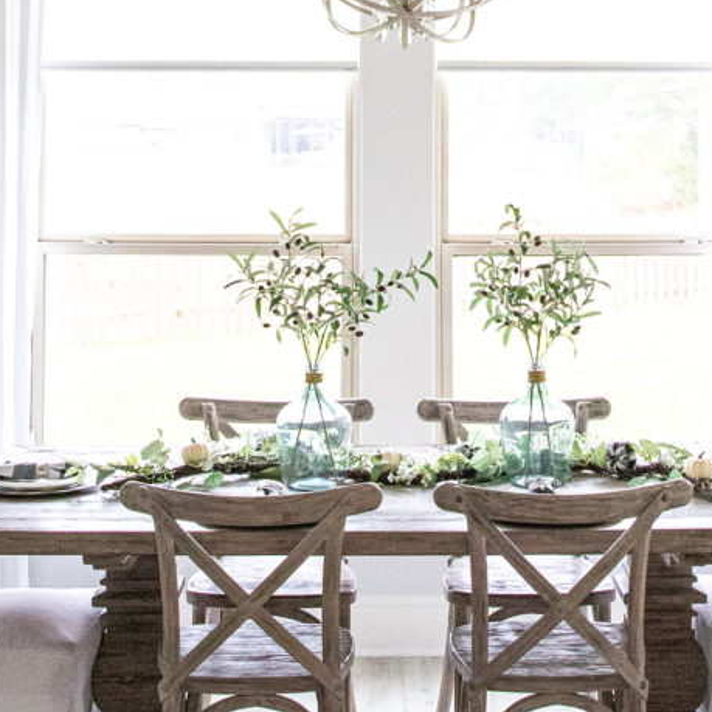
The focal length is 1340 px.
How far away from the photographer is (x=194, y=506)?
2.57 meters

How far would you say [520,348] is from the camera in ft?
14.2

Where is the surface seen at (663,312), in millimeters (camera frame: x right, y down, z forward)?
(993, -140, 4299)

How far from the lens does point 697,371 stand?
432cm

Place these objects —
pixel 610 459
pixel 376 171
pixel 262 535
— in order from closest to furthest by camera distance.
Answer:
1. pixel 262 535
2. pixel 610 459
3. pixel 376 171

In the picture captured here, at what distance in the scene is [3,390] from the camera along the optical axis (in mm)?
4044

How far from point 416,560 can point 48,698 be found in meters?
1.65

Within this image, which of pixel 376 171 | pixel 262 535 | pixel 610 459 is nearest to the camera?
pixel 262 535

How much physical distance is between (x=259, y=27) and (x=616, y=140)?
47.1 inches

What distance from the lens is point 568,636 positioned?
2.93 m

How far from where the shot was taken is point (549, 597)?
105 inches

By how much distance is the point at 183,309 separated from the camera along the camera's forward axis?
14.3ft

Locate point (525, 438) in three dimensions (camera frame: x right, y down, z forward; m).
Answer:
(0.37, 0.18, 2.97)

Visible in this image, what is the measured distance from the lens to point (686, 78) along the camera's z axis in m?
4.19

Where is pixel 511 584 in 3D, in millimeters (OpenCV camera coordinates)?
(383, 556, 3335)

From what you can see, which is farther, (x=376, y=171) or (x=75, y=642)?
(x=376, y=171)

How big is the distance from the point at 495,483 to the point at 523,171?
1.57m

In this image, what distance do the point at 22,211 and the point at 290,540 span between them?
1829 mm

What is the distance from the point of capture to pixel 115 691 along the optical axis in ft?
9.67

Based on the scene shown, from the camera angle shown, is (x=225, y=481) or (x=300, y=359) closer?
(x=225, y=481)

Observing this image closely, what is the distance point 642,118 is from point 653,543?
1918 millimetres

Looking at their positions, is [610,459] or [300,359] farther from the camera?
[300,359]

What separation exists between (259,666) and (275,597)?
21.6 inches
